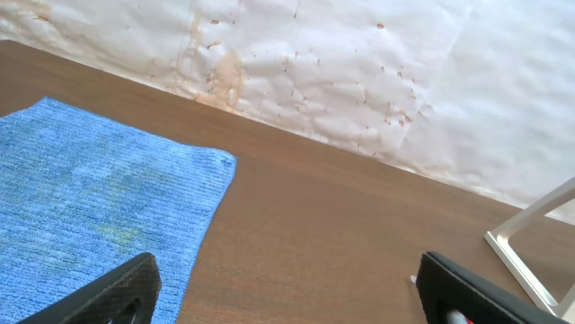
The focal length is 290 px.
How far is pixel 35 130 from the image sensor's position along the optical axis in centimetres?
36.3

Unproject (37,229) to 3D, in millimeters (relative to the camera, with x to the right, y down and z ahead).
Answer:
(-217, 60, 256)

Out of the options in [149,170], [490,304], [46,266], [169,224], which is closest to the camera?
[490,304]

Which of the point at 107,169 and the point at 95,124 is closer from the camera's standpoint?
the point at 107,169

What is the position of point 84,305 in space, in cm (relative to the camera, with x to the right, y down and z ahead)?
(-4.6, 3.3, 6.8)

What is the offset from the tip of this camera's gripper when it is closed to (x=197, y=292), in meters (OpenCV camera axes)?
(-0.075, 0.080, 0.162)

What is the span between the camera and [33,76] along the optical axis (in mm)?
472

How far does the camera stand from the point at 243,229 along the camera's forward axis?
340 millimetres

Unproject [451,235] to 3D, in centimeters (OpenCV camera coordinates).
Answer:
(28.2, 12.0, 47.8)

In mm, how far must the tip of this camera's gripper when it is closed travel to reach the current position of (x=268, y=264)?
227

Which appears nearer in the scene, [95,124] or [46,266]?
[46,266]

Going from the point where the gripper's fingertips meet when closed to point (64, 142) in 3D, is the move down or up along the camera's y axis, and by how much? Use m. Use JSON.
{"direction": "up", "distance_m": 0.061}

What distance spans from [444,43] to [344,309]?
0.50 m

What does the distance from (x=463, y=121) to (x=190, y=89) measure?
56.2 cm

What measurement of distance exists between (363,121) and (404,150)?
11.6 cm

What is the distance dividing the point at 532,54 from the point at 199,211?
65.3cm

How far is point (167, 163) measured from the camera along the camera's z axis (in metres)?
0.39

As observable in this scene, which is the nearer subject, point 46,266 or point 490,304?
point 490,304

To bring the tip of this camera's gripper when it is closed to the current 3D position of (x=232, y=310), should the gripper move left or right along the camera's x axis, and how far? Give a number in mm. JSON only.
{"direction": "left", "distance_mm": 43}

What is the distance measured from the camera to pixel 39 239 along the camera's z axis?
0.821 ft

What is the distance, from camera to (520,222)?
463 millimetres

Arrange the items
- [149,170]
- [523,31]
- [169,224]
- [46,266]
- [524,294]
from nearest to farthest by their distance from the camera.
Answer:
1. [46,266]
2. [169,224]
3. [149,170]
4. [524,294]
5. [523,31]

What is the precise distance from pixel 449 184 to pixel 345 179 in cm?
30.2

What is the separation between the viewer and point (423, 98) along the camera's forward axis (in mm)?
578

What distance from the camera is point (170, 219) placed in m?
0.32

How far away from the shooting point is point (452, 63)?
1.800ft

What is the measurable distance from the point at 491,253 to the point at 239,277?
42.7cm
